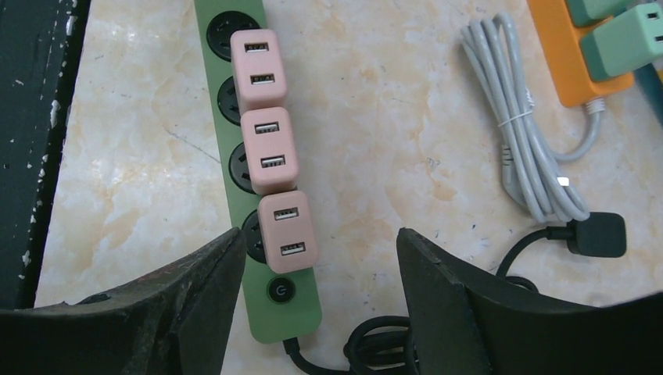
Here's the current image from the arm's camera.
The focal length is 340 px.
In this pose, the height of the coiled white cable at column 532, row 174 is 50mm.
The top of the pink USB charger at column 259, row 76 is 77mm above the tabletop.
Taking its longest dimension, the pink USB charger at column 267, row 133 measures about 43mm.
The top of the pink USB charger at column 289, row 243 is 76mm above the tabletop.
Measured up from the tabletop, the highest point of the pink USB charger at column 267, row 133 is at 78mm.
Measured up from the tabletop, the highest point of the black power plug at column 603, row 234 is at 40mm.
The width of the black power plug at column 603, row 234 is 38mm.
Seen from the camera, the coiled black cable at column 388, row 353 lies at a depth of 235mm.
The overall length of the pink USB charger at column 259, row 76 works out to 42mm.
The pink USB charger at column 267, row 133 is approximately 25mm in width.
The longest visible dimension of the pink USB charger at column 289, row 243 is 39mm.
